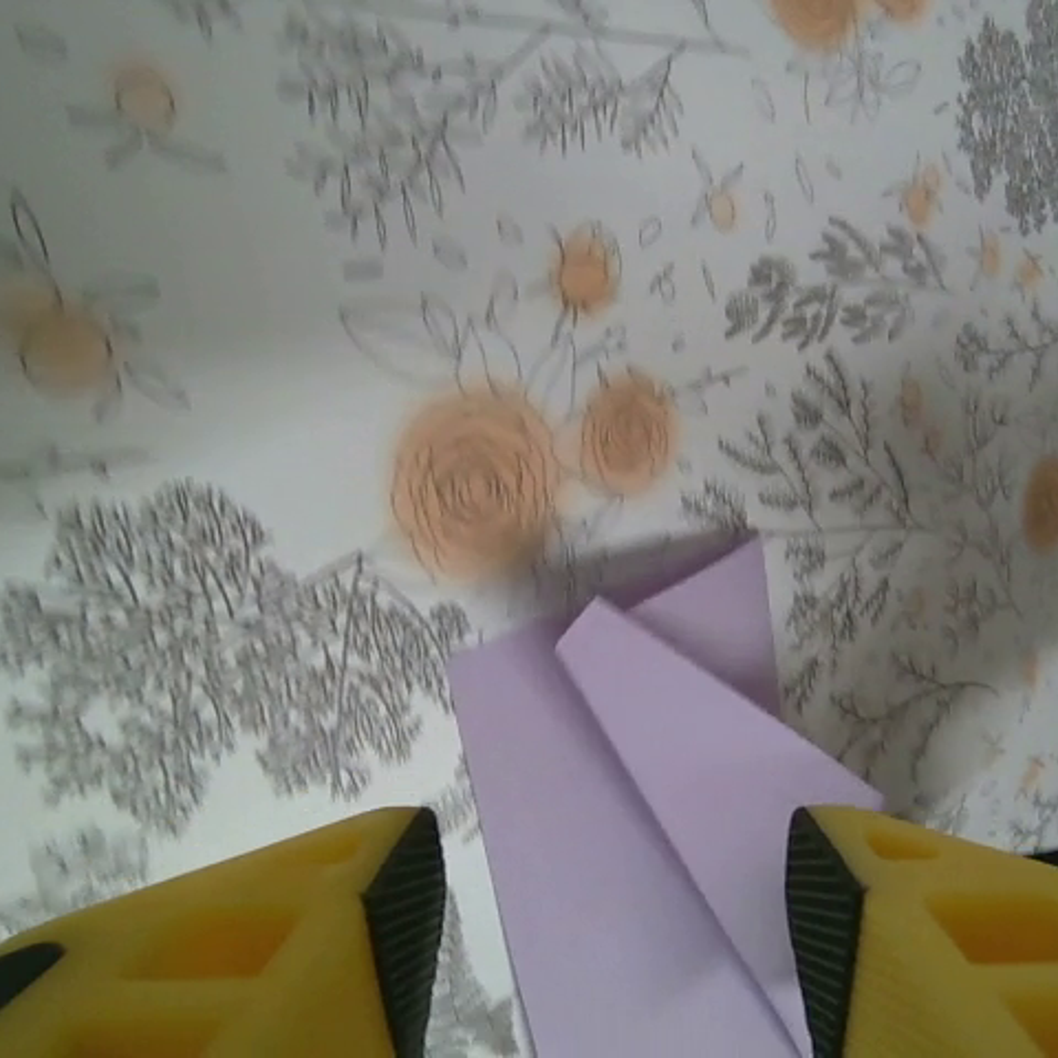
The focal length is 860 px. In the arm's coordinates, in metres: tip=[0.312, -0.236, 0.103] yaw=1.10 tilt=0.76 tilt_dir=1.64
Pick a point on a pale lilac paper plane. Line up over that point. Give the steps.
Pale lilac paper plane: pixel (631, 825)
Going straight down, the gripper lands at: (315, 685)
Error right in the picture ≈ 0.080 m
Error up in the picture ≈ -0.050 m
Picture right, in the arm's axes = (cos(yaw), sin(yaw)) = (cos(1.10), sin(1.10)) = (0.454, 0.891)
Picture up, in the arm's axes = (-sin(yaw), cos(yaw)) = (-0.891, 0.454)
Move = error right * picture right + error up * picture up = 0.080 * (0.454, 0.891) + (-0.050) * (-0.891, 0.454) = (0.081, 0.049) m
Target = tip + move = (0.312, -0.236) + (0.081, 0.049) = (0.393, -0.187) m
Distance to move = sqrt(0.081^2 + 0.049^2) = 0.095 m
Lined up before the move (within 0.02 m)? 0.095 >= 0.02, so no
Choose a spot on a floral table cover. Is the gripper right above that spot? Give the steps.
Floral table cover: pixel (329, 331)
Going straight down, the gripper lands at: (315, 685)
Error right in the picture ≈ 0.005 m
Error up in the picture ≈ 0.067 m
Picture right, in the arm's axes = (cos(yaw), sin(yaw)) = (cos(1.10), sin(1.10)) = (0.454, 0.891)
Picture up, in the arm's axes = (-sin(yaw), cos(yaw)) = (-0.891, 0.454)
Move = error right * picture right + error up * picture up = 0.005 * (0.454, 0.891) + 0.067 * (-0.891, 0.454) = (-0.057, 0.035) m
Target = tip + move = (0.312, -0.236) + (-0.057, 0.035) = (0.255, -0.201) m
Distance to move = sqrt((-0.057)^2 + 0.035^2) = 0.067 m
Lined up (within 0.02 m)? 0.067 >= 0.02, so no
